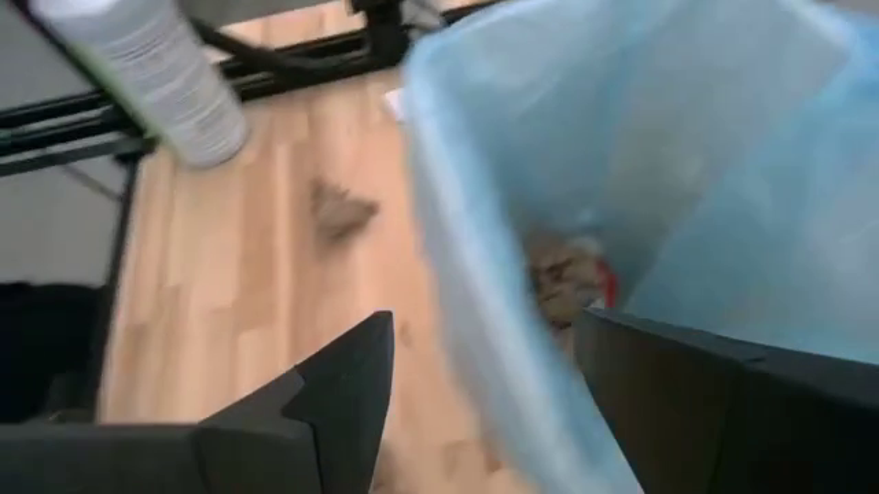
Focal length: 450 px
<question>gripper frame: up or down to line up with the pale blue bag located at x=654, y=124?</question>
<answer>up</answer>
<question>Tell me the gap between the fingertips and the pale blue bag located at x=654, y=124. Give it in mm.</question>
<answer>230 mm</answer>
